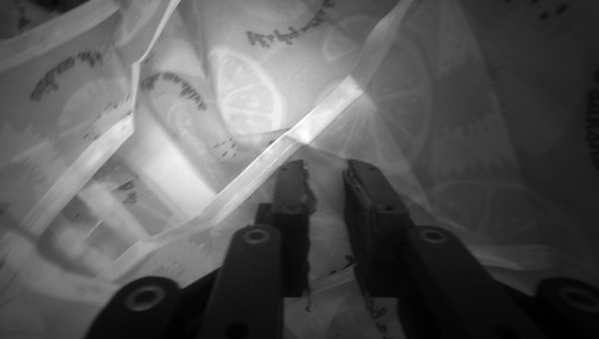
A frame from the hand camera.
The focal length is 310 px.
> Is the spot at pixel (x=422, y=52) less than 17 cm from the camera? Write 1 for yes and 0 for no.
1
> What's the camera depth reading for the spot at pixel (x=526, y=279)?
The camera is 8.3 cm from the spot at pixel (x=526, y=279).
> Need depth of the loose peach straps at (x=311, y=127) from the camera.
It's 9.4 cm away.
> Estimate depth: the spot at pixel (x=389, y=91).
The camera is 10.3 cm from the spot at pixel (x=389, y=91).
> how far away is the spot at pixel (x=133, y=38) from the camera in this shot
Depth: 12.1 cm.
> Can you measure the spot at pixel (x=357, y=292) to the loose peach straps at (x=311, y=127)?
Roughly 5.0 cm in a straight line.
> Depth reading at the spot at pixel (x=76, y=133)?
Roughly 10.6 cm from the viewpoint.
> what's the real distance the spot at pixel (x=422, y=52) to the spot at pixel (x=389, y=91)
About 1.6 cm apart.
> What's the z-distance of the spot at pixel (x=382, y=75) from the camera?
I'd say 10.2 cm.
